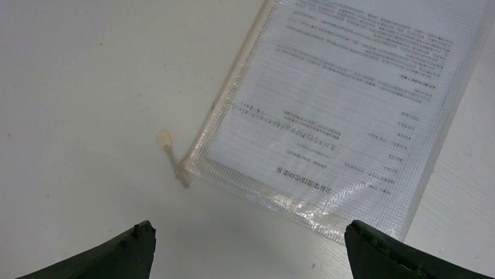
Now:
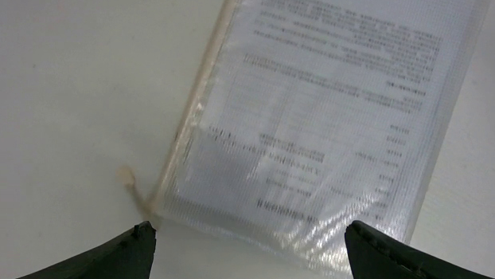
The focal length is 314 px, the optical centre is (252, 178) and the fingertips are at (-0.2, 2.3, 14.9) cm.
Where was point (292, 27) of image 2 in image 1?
[320, 25]
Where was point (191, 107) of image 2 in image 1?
[228, 84]
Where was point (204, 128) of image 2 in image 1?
[237, 103]
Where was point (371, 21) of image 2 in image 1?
[389, 24]
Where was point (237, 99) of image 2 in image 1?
[268, 80]
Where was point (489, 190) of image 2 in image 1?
[491, 177]
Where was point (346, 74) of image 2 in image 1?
[365, 66]
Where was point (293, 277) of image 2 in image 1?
[304, 239]
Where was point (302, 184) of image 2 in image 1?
[319, 157]
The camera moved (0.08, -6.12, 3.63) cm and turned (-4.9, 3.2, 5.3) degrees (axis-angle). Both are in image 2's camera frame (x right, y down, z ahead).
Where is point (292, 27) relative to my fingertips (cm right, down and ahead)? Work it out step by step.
In image 1: (320, 25)
Lens distortion: small
Corrected for the turn = (320, 25) rotated by (4.9, -3.2, -5.3) degrees = (288, -13)
Disparity in y = -13 − 27 = -40 px
Pixels from centre = -13 − 178 = -191 px
Depth = (focal length × move down − pixels from centre × move ahead) ÷ disparity = (314 × (-6.12) − (-191) × 3.63) ÷ (-40) = (-1921.68 − (-693.33)) ÷ (-40) = -1228.35 ÷ (-40) = 30.7 cm
Right of the camera = (x − centre x) × depth ÷ focal length = (292 − 252) × 30.7 ÷ 314 = 3.9 cm
Down from the camera = (y − centre y) × depth ÷ focal length = (27 − 178) × 30.7 ÷ 314 = -14.8 cm
Offset = (right, down, depth) − fingertips = (3.9, -14.8, 30.7) − (-0.2, 2.3, 14.9) = (4.1, -17.1, 15.8) cm
If I closed now, would that point be between the fingertips? no
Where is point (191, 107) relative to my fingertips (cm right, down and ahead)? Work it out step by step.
In image 1: (228, 84)
Lens distortion: small
Corrected for the turn = (228, 84) rotated by (4.9, -3.2, -5.3) degrees = (199, 57)
Disparity in y = 57 − 107 = -50 px
Pixels from centre = 57 − 178 = -121 px
Depth = (focal length × move down − pixels from centre × move ahead) ÷ disparity = (314 × (-6.12) − (-121) × 3.63) ÷ (-50) = (-1921.68 − (-439.23)) ÷ (-50) = -1482.45 ÷ (-50) = 29.6 cm
Right of the camera = (x − centre x) × depth ÷ focal length = (191 − 252) × 29.6 ÷ 314 = -5.8 cm
Down from the camera = (y − centre y) × depth ÷ focal length = (107 − 178) × 29.6 ÷ 314 = -6.7 cm
Offset = (right, down, depth) − fingertips = (-5.8, -6.7, 29.6) − (-0.2, 2.3, 14.9) = (-5.6, -9.0, 14.7) cm
If I closed now, would that point be between the fingertips? no
